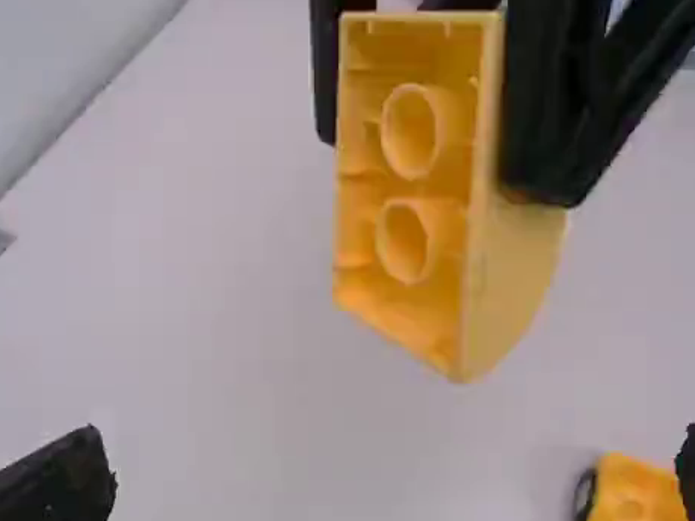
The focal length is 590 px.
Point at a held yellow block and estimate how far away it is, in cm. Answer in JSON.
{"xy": [411, 188], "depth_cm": 8.3}
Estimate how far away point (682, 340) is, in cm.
33.7
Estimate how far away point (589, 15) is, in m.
0.066
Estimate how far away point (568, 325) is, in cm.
34.3
